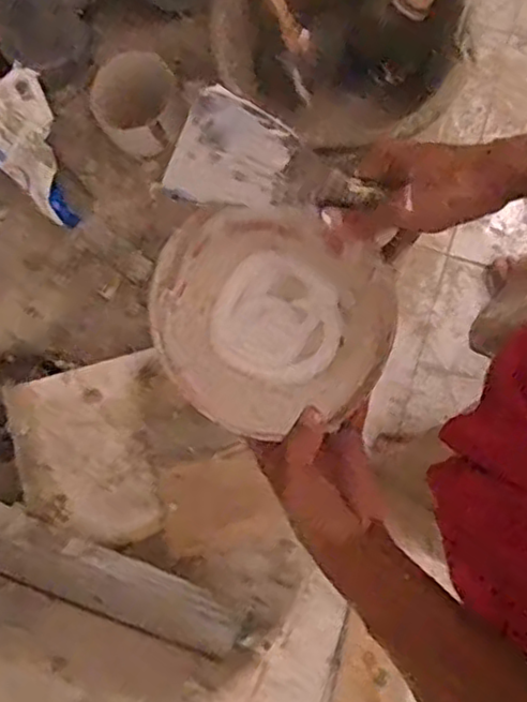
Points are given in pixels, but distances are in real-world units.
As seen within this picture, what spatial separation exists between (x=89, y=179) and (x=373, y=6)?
0.345m

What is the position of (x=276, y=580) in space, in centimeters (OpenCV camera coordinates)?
(1.4, 21.2, 71.1)

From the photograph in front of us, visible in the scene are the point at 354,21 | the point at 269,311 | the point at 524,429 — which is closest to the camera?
the point at 524,429

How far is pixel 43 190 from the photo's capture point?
73.3cm

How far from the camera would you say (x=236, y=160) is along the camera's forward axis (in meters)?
0.463

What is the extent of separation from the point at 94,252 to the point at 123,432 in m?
0.187

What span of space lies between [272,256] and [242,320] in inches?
2.41

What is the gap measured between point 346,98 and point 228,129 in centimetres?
32.4

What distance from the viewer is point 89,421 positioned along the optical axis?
0.721 m

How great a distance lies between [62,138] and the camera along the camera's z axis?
772 millimetres

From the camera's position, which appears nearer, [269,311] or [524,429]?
[524,429]

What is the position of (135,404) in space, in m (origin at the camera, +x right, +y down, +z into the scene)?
(-0.124, 0.050, 0.726)

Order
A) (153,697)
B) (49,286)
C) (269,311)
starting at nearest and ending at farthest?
(153,697)
(269,311)
(49,286)

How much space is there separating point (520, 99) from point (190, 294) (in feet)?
3.675

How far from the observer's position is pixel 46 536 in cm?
70.2

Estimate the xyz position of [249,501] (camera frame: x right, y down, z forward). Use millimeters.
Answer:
(-13, 142, 725)

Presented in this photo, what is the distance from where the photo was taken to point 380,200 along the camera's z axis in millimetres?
482

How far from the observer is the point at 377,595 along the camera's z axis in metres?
0.500

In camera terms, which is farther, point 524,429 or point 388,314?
point 388,314

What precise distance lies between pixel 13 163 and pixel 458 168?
49.5 cm

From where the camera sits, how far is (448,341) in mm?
1392

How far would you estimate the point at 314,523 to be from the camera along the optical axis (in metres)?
0.534

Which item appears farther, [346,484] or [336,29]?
[336,29]
